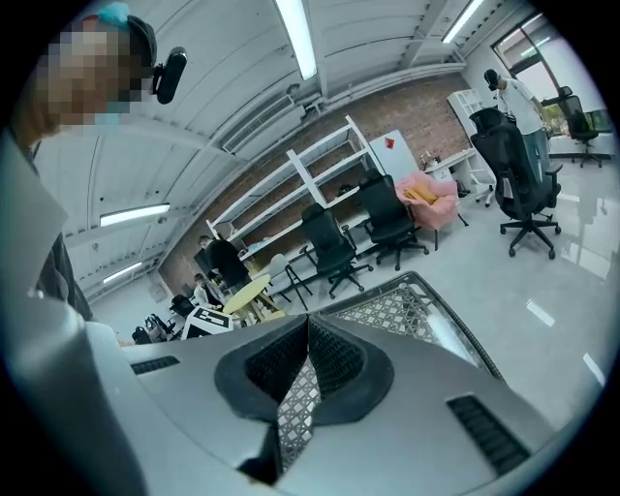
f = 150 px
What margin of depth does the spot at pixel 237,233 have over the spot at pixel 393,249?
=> 1.6 ft
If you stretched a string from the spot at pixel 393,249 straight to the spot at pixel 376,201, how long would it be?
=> 2.3 ft
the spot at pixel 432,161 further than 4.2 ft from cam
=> Yes
